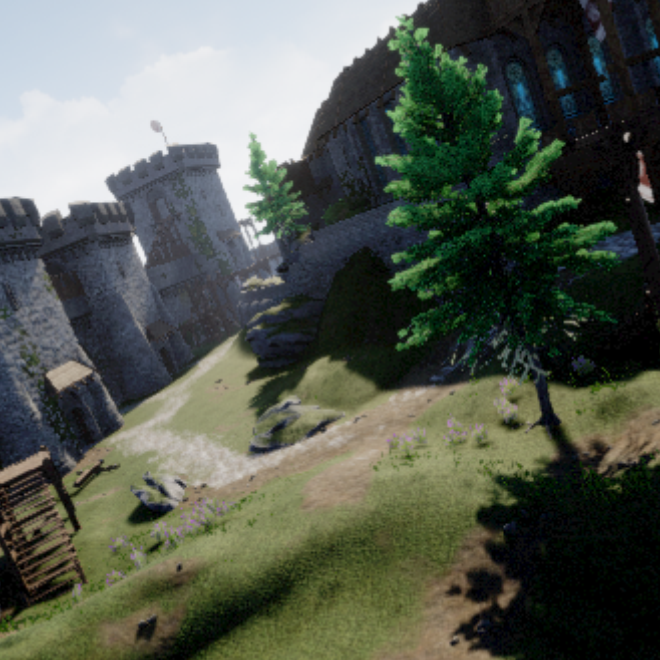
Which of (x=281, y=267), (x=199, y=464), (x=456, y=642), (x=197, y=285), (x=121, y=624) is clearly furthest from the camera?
(x=197, y=285)

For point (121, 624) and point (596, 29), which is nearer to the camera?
point (121, 624)

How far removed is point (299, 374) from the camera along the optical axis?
1457 inches

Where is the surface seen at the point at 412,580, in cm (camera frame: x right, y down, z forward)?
(176, 548, 1396)

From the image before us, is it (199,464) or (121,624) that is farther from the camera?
(199,464)

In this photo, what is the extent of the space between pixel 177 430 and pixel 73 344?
12.3 m

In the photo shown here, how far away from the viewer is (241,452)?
94.0 ft

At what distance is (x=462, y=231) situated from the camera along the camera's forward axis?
16453 mm

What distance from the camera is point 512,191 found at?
16758 mm

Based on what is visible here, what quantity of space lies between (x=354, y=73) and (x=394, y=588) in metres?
36.2

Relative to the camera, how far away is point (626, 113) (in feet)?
94.4

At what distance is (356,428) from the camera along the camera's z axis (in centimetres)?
2550

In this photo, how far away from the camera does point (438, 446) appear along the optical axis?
64.2 feet

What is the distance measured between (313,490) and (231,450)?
37.4ft

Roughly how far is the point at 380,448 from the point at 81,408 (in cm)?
2805

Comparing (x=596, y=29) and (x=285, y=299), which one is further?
(x=285, y=299)

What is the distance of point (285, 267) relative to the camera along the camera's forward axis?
5191 centimetres

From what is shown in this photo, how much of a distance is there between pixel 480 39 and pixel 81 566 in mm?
30133

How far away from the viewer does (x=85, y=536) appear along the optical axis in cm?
2422

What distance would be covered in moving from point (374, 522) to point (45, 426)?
2747 cm

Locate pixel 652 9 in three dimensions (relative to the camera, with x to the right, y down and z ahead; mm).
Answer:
(13888, -13840, 29197)

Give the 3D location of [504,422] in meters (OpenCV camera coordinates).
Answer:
(5.19, 2.81, 19.61)

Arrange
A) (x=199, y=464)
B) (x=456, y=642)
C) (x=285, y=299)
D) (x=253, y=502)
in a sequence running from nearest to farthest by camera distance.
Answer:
(x=456, y=642) < (x=253, y=502) < (x=199, y=464) < (x=285, y=299)
